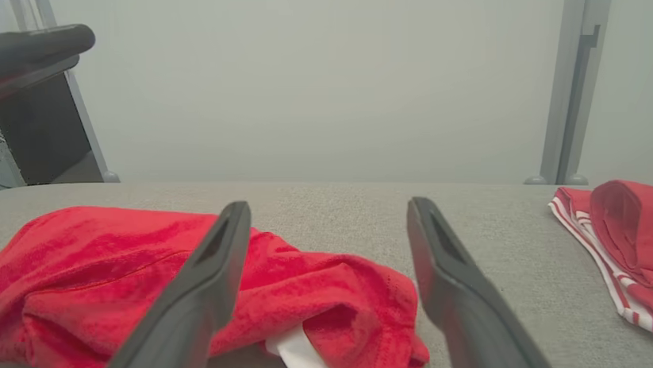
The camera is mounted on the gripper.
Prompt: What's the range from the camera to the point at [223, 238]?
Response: 3.7 inches

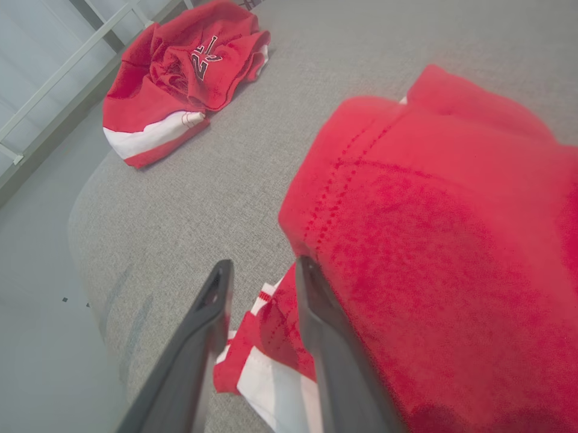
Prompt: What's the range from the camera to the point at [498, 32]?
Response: 7.3 inches

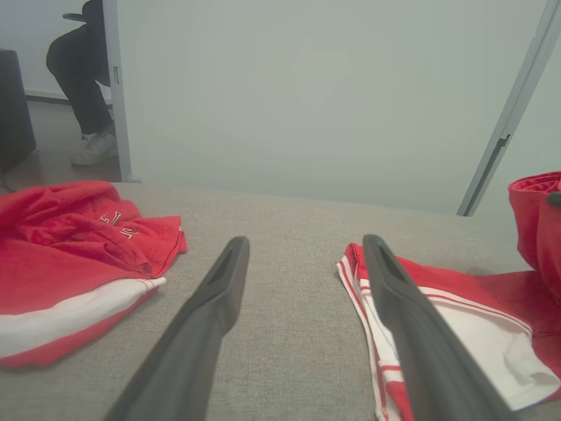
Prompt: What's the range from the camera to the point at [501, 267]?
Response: 13.8 inches

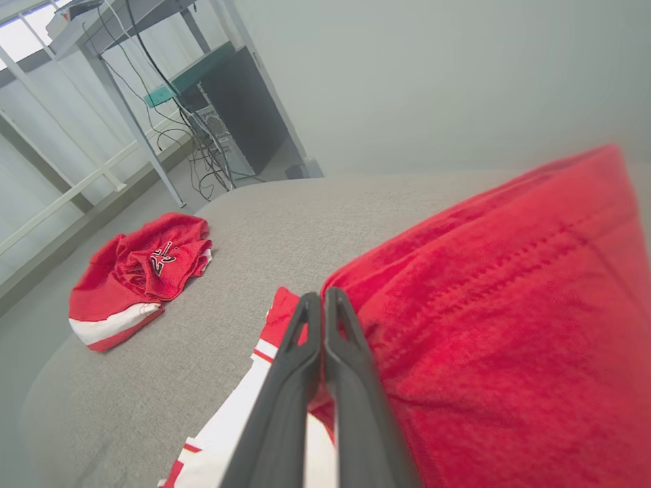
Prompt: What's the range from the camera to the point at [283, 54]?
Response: 29.5 inches

